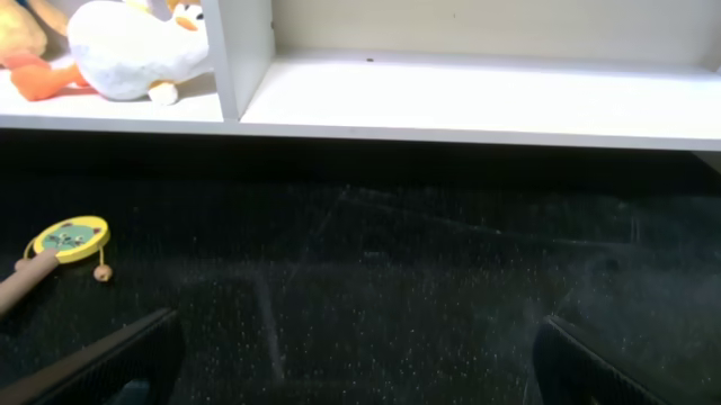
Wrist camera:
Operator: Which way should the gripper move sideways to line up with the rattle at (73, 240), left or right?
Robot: Left
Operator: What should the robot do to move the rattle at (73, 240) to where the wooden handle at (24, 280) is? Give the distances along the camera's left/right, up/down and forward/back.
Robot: 0.7 cm left; 2.5 cm down; 3.6 cm back
